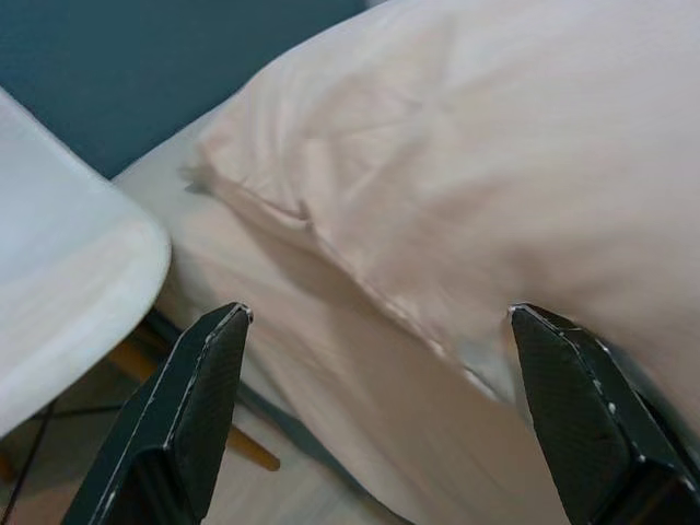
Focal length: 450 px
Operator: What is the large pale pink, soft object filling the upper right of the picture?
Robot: It is a pillow.
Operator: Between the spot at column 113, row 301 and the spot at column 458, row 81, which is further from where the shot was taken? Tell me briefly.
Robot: The spot at column 113, row 301, it's more distant.
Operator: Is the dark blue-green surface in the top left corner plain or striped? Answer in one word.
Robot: Plain
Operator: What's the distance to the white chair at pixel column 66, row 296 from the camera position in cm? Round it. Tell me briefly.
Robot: Maybe 46 cm.
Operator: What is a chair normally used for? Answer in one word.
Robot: Sitting
